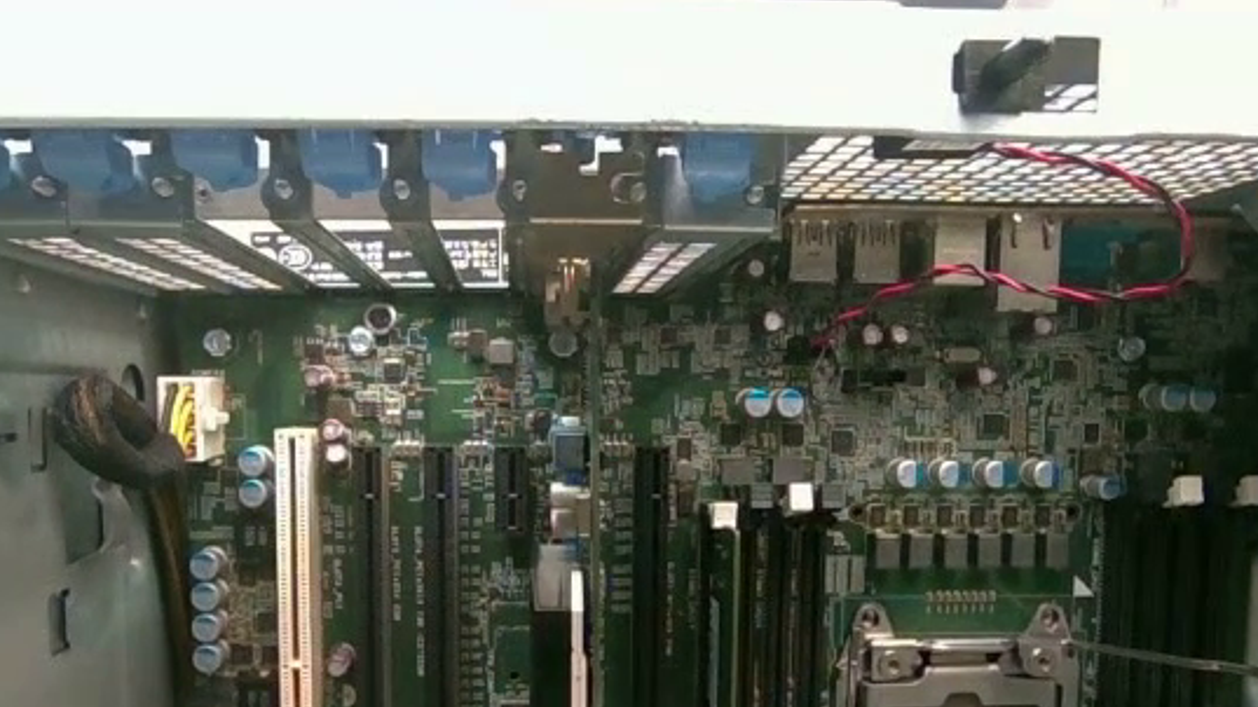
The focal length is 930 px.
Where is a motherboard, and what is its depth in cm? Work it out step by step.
Location: (497, 537)
Endpoints: (197, 671), (1105, 586)
Size in pixels = √((1105 - 197)² + (671 - 586)²) = 912 px
Physical size ≈ 27.4 cm
Depth = focal length · physical size / size in pixels = 930 · 27.4 / 912 = 27.9 cm
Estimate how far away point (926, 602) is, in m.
0.278
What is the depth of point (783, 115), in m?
0.120
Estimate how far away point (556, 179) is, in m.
0.157
